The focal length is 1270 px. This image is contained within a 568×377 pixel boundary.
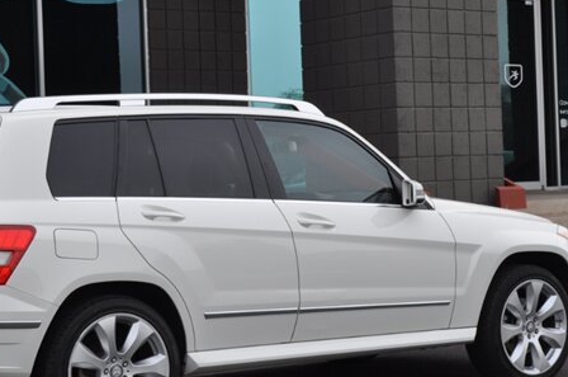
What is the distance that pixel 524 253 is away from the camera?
26.1 feet

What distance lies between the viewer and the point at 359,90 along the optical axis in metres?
12.4

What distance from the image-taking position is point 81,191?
6421 mm

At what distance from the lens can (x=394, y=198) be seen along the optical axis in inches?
296

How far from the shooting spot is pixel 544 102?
1822cm

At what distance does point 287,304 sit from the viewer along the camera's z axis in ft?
22.6

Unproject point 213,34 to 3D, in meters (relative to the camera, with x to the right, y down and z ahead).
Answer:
(-0.81, -1.77, 14.55)

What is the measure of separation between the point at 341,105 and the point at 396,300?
5527mm

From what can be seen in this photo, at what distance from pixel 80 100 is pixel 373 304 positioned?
201cm

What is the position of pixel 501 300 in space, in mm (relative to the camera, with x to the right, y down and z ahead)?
(1305, 670, 7700)

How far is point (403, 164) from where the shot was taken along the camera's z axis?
12.0 m

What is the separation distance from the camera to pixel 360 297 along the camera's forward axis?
23.5ft

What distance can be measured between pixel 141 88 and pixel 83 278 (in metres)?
8.25

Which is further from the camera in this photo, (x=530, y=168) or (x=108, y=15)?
(x=530, y=168)

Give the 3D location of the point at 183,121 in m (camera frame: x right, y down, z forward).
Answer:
(-0.56, -0.37, 6.98)

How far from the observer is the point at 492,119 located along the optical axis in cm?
1285

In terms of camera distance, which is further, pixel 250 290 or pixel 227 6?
pixel 227 6

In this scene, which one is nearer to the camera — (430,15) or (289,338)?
(289,338)

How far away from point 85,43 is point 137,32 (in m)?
0.63

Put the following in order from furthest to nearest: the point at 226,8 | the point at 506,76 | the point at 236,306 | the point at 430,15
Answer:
the point at 506,76
the point at 226,8
the point at 430,15
the point at 236,306

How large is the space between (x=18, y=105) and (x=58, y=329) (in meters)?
1.19

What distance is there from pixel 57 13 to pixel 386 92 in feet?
12.8

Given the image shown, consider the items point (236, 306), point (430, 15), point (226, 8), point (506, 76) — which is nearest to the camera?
point (236, 306)
